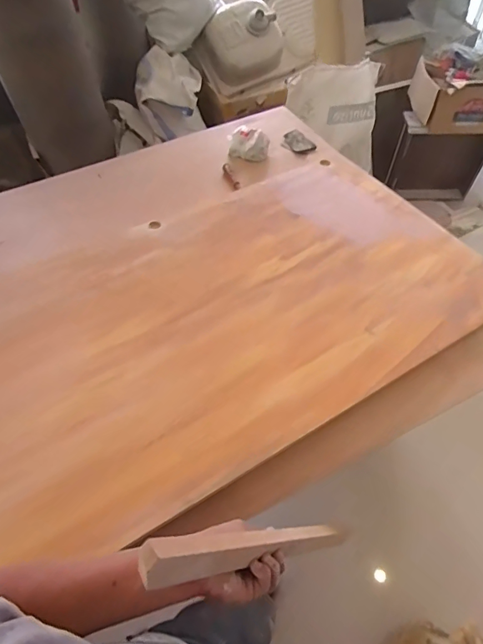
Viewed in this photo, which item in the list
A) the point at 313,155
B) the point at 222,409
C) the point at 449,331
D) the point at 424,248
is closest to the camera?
the point at 222,409

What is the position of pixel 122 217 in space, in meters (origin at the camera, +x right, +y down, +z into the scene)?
(-0.467, -0.413, 1.576)

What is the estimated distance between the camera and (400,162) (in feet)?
7.324

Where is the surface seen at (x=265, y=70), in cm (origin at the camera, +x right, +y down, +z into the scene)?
(12.5, -133.0, 211.5)

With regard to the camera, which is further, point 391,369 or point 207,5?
point 207,5

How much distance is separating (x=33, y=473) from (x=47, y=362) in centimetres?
22.5

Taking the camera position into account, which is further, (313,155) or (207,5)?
(207,5)

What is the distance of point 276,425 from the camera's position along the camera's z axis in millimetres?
742

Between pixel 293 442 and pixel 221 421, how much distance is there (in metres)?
0.138

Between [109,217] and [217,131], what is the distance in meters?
0.530

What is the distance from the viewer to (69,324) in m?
0.897

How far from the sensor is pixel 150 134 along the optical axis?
1818mm

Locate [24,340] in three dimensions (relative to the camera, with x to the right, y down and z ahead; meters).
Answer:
(-0.470, 0.040, 0.866)

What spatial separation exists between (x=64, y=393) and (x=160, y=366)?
0.627 ft

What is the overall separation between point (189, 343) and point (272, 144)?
840mm

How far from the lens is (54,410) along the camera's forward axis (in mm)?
761

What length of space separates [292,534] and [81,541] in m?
0.324

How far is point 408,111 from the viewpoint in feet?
6.609

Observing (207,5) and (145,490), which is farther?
(207,5)

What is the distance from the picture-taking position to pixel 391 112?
2060mm

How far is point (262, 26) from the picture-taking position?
1.890m

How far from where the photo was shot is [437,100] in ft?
6.011

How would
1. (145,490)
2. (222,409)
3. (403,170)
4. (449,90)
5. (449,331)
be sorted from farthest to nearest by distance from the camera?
(403,170) → (449,90) → (449,331) → (222,409) → (145,490)
